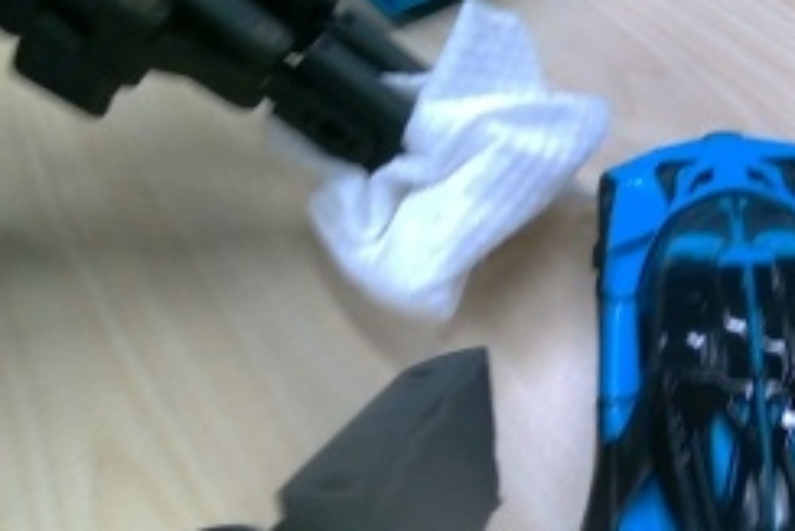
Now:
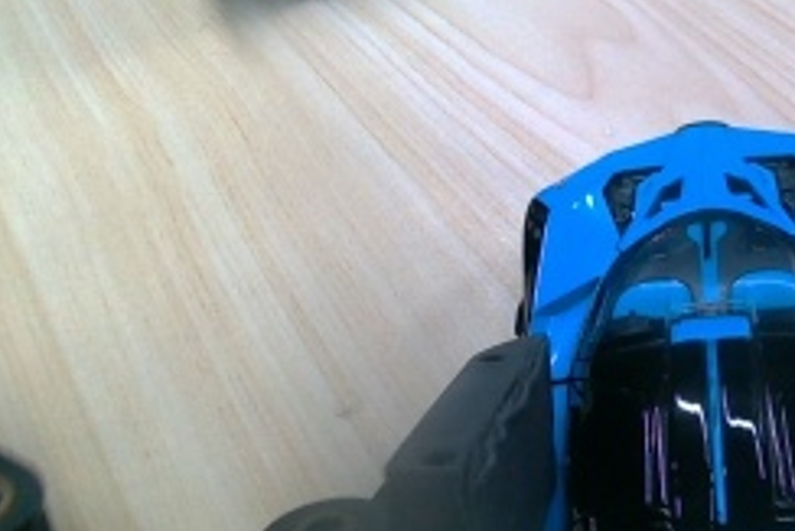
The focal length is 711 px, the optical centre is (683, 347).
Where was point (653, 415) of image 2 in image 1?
[705, 310]
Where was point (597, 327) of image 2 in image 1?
[653, 262]
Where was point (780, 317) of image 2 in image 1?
[790, 259]
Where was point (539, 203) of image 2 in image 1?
[607, 179]
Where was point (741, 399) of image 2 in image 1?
[768, 303]
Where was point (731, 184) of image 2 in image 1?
[749, 173]
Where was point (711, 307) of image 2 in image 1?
[740, 250]
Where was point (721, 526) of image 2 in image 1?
[755, 375]
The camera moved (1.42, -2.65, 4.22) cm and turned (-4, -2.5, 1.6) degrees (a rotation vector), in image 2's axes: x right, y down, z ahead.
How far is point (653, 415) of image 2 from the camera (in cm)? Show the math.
Same point in image 1: (705, 310)
Lens distortion: small
Corrected for the turn = (705, 310) rotated by (4, 2.5, -1.6) degrees = (735, 259)
Disparity in y = 259 - 415 = -156 px
Pixels from centre = 259 - 347 = -88 px
Depth = (focal length * move down - pixels from centre * move ahead) / disparity = (711 * (-2.65) - (-88) * 4.22) / (-156) = (-1884.15 - (-371.36)) / (-156) = -1512.79 / (-156) = 9.7 cm
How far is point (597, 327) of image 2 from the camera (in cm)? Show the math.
Same point in image 1: (653, 262)
Lens distortion: small
Corrected for the turn = (653, 262) rotated by (4, 2.5, -1.6) degrees = (681, 212)
Disparity in y = 212 - 327 = -115 px
Pixels from centre = 212 - 347 = -135 px
Depth = (focal length * move down - pixels from centre * move ahead) / disparity = (711 * (-2.65) - (-135) * 4.22) / (-115) = (-1884.15 - (-569.7)) / (-115) = -1314.45 / (-115) = 11.4 cm
